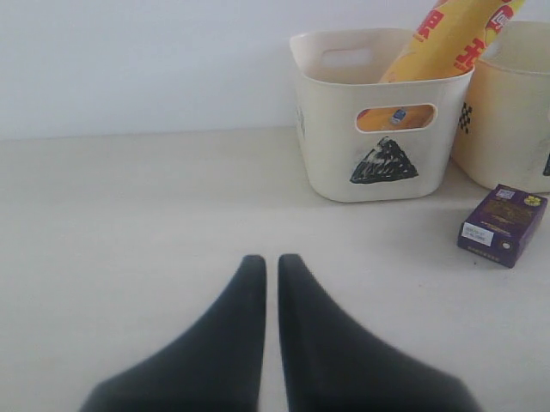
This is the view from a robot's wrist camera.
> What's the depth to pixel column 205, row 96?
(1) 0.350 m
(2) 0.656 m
2
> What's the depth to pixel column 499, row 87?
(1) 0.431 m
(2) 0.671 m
1
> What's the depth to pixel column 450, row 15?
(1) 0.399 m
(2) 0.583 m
1
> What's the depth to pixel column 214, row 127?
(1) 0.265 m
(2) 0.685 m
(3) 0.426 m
2
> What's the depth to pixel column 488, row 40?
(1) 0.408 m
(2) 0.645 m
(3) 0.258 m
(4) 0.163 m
1
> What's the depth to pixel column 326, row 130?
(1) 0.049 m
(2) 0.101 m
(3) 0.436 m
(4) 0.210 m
3
